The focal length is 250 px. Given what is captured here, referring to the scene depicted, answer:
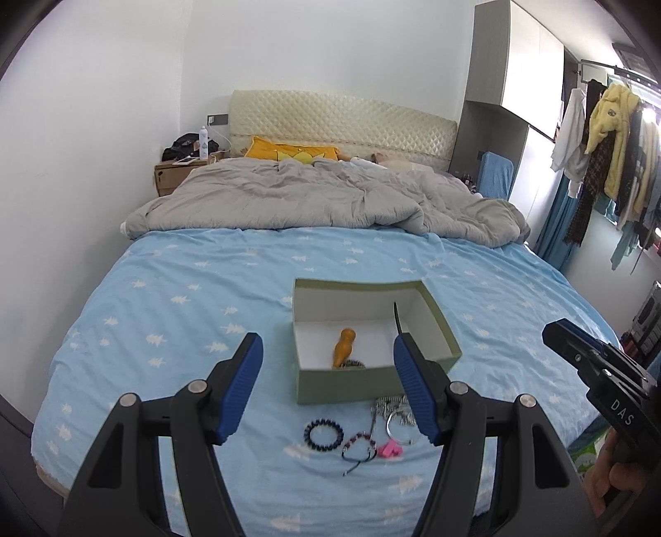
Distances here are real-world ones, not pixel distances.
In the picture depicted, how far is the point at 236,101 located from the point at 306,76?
528 millimetres

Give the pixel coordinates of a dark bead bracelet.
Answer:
[324, 432]

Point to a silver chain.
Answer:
(389, 406)

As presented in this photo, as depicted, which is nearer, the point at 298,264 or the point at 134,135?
the point at 298,264

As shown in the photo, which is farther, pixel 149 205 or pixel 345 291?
pixel 149 205

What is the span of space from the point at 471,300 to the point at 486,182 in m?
1.37

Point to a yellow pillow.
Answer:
[288,153]

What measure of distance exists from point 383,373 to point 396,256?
469 mm

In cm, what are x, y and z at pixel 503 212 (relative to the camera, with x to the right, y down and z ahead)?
(78.9, -26.7, 91.4)

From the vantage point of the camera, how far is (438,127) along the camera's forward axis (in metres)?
1.62

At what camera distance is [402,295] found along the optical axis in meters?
0.47

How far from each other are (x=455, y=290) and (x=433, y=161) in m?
1.56

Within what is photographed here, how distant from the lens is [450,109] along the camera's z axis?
1.58 meters

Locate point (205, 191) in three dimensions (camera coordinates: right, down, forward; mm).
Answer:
(-473, -311, 874)

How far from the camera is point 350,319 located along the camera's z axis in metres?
0.49

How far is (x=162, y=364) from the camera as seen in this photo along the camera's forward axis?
35.0 centimetres

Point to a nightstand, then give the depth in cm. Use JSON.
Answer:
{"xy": [177, 173], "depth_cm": 131.6}

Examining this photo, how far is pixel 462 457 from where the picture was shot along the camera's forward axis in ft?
0.15

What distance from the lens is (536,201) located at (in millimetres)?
1607

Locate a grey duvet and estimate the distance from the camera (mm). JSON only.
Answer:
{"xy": [322, 198], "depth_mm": 879}

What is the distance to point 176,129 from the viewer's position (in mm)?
1450

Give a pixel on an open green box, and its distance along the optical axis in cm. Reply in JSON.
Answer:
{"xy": [441, 326], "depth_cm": 38.6}

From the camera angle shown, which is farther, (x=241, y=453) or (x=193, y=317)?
(x=193, y=317)
